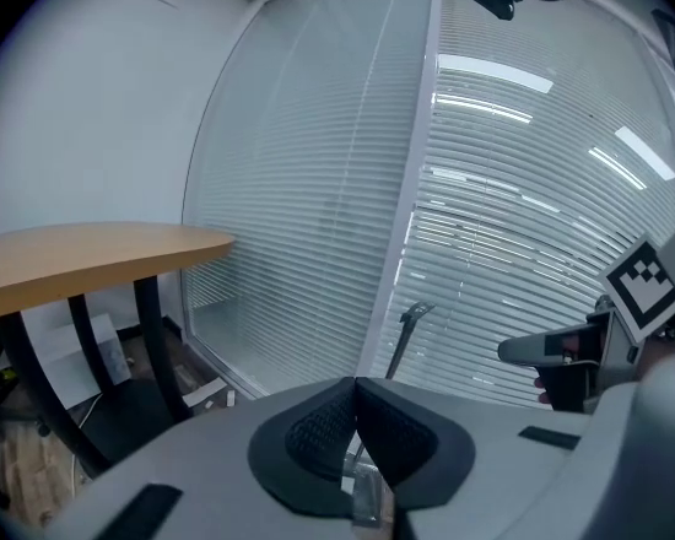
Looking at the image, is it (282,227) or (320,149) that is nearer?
(320,149)

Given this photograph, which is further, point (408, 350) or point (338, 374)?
point (338, 374)

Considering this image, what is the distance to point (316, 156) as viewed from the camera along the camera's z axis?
456 mm

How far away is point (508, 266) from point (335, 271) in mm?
396

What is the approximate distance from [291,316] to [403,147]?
20.93 inches

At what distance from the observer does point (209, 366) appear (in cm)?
76.6

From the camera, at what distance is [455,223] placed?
0.334 metres

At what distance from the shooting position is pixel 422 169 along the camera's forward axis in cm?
34.6

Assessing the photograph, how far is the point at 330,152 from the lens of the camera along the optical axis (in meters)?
0.438

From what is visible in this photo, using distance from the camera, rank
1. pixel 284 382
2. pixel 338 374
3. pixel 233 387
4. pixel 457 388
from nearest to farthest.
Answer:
pixel 457 388, pixel 338 374, pixel 284 382, pixel 233 387

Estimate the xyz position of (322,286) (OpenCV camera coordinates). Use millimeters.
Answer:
(-41, 43, 485)

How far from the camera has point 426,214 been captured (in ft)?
1.173

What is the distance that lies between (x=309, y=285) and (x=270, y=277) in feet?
0.473

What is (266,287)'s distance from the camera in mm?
571

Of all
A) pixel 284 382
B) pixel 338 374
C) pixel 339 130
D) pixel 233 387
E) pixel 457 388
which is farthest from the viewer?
pixel 233 387

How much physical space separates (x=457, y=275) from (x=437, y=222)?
119 mm

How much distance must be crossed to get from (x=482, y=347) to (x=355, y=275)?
348 millimetres

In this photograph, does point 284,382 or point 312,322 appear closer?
point 312,322

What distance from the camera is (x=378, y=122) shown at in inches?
14.92

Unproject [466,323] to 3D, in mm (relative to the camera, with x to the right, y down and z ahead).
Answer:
(283, 114, 337)

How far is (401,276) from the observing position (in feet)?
1.282

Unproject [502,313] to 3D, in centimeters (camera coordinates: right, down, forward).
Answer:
(35.4, 8.8, 30.1)

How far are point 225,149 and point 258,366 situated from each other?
2.780 ft
